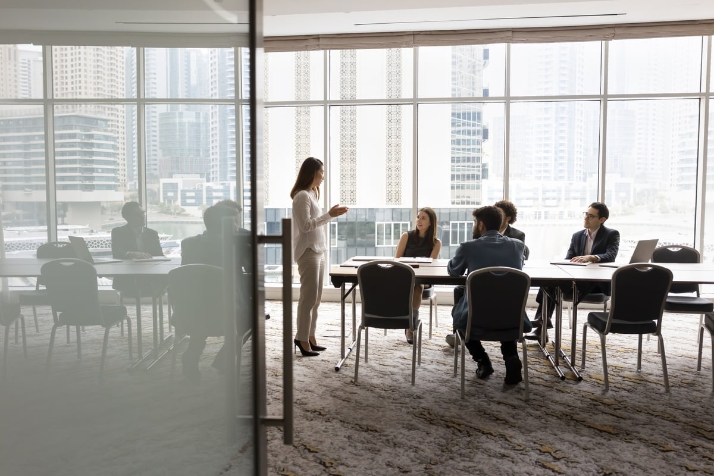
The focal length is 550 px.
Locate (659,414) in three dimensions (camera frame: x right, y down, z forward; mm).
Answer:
(1919, 1119, 3492)

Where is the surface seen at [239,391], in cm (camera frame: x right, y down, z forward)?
(-34, 44, 157)

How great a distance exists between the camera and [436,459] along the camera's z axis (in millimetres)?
2893

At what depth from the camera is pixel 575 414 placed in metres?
3.49

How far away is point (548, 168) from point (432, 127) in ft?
5.25

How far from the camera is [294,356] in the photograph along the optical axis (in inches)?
187

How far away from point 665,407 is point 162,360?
355cm

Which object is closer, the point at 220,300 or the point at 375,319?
the point at 220,300

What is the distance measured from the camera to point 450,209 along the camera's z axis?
739 cm

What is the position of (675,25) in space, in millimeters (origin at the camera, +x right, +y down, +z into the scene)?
(3812, -2550, 6602)

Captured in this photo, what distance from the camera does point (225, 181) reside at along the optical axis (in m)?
1.41

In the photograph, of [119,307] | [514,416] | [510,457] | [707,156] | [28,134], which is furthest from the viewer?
[707,156]

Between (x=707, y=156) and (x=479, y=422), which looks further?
(x=707, y=156)

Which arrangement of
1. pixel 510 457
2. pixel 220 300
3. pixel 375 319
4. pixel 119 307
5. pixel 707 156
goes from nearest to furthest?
pixel 119 307 → pixel 220 300 → pixel 510 457 → pixel 375 319 → pixel 707 156

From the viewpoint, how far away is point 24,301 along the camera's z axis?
2.70 ft

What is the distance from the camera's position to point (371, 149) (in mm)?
7473

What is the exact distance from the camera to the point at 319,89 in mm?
7473

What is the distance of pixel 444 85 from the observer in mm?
7262

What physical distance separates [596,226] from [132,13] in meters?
5.03

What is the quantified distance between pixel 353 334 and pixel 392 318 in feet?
4.00

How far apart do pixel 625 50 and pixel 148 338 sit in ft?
24.3

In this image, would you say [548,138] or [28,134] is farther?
[548,138]

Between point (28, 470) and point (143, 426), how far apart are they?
0.31m
